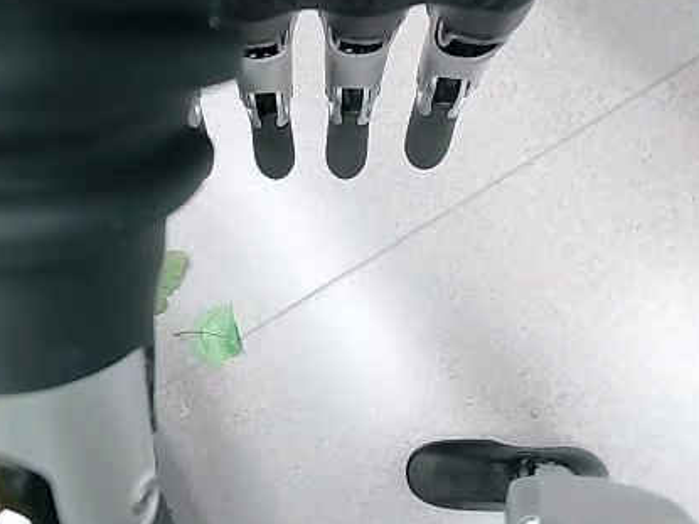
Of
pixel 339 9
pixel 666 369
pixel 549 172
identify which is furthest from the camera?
pixel 549 172

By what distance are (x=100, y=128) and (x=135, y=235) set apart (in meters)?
0.013

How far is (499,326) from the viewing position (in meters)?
0.604

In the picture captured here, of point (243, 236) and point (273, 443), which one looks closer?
point (273, 443)

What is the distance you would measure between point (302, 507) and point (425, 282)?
0.967 ft

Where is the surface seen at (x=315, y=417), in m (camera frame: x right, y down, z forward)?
(-0.039, 0.181, 0.610)

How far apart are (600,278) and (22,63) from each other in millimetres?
628

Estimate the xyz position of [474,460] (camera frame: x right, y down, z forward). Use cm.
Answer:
(12.6, 20.5, 55.8)

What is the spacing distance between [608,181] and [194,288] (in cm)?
49.1

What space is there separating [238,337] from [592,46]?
0.525 m

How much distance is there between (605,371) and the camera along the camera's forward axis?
58.1 cm

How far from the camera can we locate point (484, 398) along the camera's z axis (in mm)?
590

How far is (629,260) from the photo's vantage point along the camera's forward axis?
60.2 cm

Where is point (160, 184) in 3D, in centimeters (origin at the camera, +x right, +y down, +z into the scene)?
(-2.2, -0.9, 5.9)

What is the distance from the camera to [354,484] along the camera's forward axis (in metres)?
0.589

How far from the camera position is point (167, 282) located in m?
0.676

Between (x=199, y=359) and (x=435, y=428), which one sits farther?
(x=199, y=359)

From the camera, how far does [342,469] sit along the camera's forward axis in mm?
594

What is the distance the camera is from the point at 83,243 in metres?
0.055

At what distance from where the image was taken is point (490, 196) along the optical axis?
63.7cm

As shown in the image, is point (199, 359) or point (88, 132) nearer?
point (88, 132)

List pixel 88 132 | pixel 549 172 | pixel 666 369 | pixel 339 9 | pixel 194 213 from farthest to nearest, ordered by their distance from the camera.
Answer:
1. pixel 194 213
2. pixel 549 172
3. pixel 666 369
4. pixel 339 9
5. pixel 88 132

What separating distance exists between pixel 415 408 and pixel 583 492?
11.68 inches
